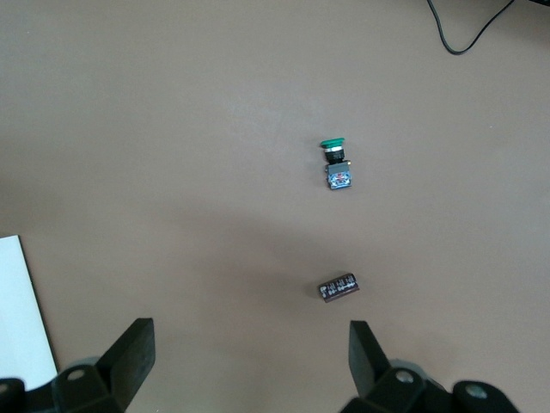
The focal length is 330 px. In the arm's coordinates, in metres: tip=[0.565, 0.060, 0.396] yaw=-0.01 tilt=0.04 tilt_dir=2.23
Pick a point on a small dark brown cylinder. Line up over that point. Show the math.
Small dark brown cylinder: pixel (339, 286)
Where the gripper would land: (274, 223)
Gap right in the image ≈ 0.107 m
Gap up in the image ≈ -0.106 m
Image right, in the arm's axes = (cos(yaw), sin(yaw)) = (cos(-0.01), sin(-0.01)) = (1.000, -0.010)
Image up, in the arm's axes = (-sin(yaw), cos(yaw)) = (0.010, 1.000)
Move = gap right · image right + gap up · image up = 0.107 · (1.000, -0.010) + (-0.106) · (0.010, 1.000) = (0.106, -0.107) m
New position = tip + move = (0.565, 0.060) + (0.106, -0.107) = (0.671, -0.047) m
Length of the move = √(0.106² + (-0.107)²) = 0.151 m
Lined up before the move (within 0.02 m)? 0.151 ≥ 0.02, so no
